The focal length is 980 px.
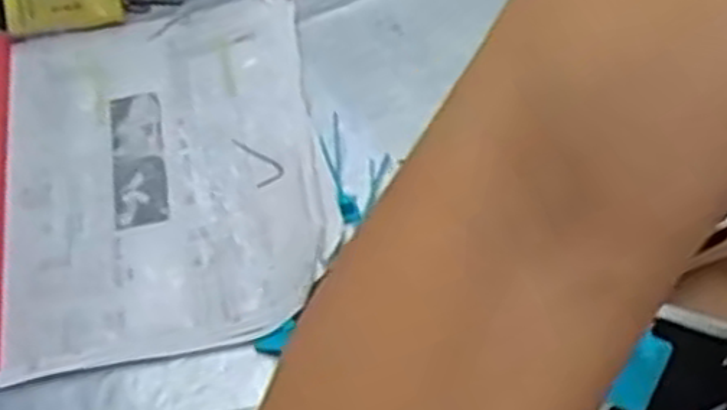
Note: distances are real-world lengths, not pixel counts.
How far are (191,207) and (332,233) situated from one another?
0.103m

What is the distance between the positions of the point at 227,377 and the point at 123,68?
0.298 m

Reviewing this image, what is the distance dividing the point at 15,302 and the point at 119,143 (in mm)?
141

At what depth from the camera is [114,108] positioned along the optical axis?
727mm

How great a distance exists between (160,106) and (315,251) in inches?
7.57

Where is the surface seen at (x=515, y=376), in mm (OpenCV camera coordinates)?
(42, 47, 269)

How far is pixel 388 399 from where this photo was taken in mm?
267

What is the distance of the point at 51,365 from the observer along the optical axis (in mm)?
594

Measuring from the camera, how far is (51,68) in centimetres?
77.8

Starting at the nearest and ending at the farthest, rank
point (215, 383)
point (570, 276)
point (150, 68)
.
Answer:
point (570, 276) < point (215, 383) < point (150, 68)

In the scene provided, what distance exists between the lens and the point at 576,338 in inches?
10.46

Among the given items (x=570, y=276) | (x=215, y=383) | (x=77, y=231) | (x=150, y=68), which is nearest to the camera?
(x=570, y=276)

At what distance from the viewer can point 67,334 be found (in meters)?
0.605

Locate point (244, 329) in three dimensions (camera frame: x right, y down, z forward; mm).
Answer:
(-73, 76, 600)

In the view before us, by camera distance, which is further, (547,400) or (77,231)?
(77,231)

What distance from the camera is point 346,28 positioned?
0.778 meters

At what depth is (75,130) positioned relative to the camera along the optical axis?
725mm

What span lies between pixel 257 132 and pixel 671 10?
507 millimetres

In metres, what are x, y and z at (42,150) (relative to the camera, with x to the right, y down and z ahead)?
(-0.230, -0.039, 0.708)

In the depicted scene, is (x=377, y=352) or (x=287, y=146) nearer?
(x=377, y=352)

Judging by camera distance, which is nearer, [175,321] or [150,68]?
[175,321]

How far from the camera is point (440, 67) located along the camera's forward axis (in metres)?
0.731

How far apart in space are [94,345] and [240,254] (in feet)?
0.344
